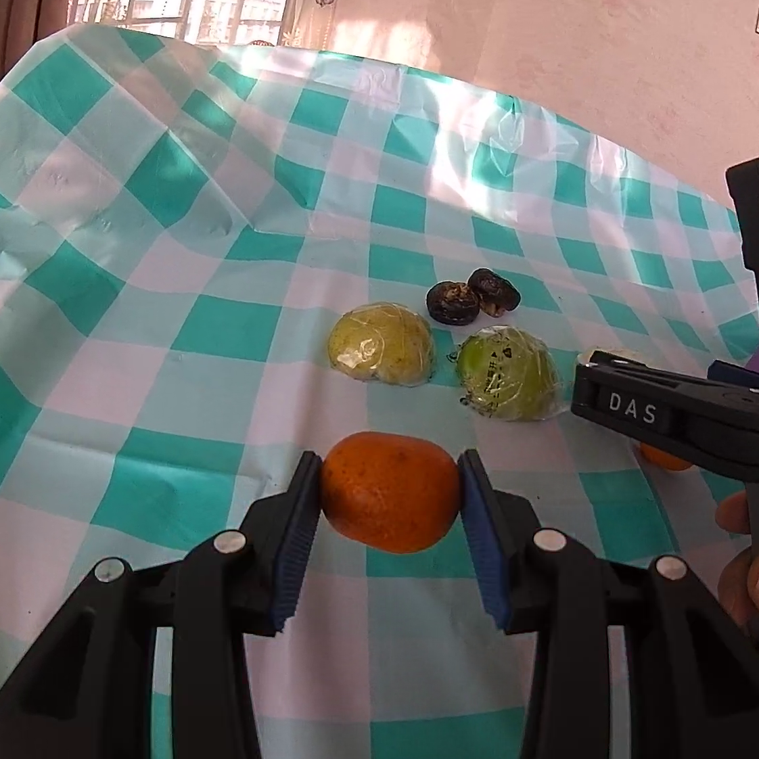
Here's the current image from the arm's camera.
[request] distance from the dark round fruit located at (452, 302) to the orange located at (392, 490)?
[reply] 7.7 inches
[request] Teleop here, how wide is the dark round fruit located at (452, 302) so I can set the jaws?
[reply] 1.5 inches
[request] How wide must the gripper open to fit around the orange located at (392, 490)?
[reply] 1.4 inches
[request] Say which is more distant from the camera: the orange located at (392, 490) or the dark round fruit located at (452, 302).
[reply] the dark round fruit
